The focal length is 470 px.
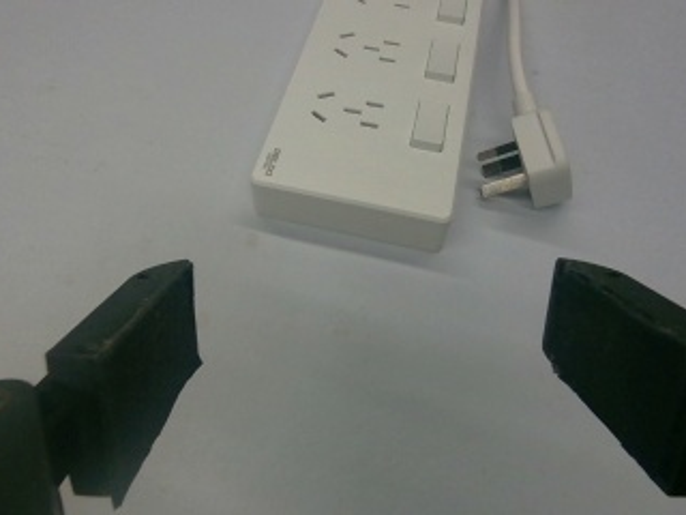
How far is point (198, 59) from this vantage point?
0.264m

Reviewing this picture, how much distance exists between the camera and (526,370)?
0.185m

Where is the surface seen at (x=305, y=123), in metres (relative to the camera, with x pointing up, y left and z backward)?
(0.060, 0.017, -0.210)

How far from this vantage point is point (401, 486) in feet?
0.537

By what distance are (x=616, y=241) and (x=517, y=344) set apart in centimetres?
7.2

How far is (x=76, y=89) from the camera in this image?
9.88 inches

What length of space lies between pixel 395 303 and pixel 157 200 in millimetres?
121

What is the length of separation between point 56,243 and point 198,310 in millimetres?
75

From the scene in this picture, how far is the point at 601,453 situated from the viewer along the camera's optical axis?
6.74 inches

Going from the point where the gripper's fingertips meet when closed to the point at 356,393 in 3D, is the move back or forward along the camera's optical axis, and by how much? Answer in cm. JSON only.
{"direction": "forward", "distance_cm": 6.6}

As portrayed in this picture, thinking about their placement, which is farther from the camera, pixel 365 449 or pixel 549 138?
pixel 549 138

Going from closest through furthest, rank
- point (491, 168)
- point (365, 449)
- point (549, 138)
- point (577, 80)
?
point (365, 449) < point (549, 138) < point (491, 168) < point (577, 80)

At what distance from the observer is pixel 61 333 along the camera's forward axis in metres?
0.185

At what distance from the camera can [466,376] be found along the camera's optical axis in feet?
0.600

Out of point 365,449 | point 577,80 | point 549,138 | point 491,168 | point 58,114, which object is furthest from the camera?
point 577,80

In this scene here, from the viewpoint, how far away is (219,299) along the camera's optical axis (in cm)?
19.5

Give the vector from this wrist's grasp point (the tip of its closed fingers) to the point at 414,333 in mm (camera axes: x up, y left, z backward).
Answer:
(-24, -24, -78)

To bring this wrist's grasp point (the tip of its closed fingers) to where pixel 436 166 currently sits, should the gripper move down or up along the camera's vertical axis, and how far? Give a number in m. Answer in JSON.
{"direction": "up", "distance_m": 0.045}

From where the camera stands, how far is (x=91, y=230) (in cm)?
20.9

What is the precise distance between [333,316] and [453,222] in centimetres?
7.2

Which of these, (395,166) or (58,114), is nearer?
(395,166)

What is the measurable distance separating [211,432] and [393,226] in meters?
0.108

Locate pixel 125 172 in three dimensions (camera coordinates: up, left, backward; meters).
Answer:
(0.042, 0.107, -0.225)

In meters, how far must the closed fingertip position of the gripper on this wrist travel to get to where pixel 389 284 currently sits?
0.089

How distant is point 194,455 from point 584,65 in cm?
28.3

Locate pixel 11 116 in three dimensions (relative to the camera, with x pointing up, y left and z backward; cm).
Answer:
(7.5, 17.6, -24.0)

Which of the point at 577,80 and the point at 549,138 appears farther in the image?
the point at 577,80
